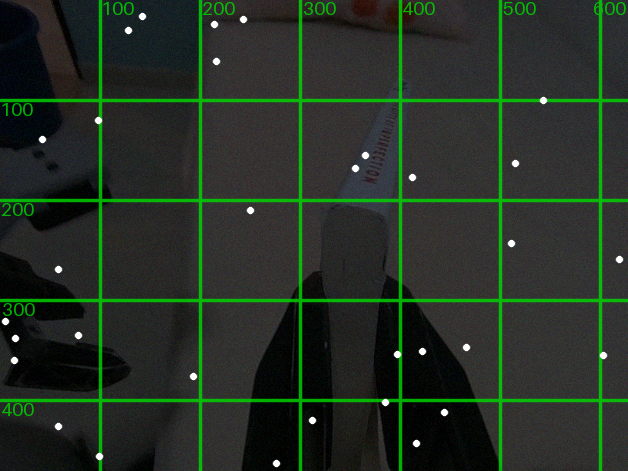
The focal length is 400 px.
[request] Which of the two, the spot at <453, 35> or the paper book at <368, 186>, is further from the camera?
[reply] The spot at <453, 35>.
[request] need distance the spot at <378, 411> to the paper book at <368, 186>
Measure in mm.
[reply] 54 mm.
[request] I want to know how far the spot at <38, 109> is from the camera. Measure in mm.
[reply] 1084 mm.
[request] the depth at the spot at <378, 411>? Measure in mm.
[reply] 94 mm.
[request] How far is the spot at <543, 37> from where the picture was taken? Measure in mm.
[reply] 940 mm.
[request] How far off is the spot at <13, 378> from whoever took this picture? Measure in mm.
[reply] 188 mm.
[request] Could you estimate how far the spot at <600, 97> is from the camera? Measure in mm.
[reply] 837 mm.
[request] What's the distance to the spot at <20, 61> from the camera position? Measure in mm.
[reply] 996 mm.
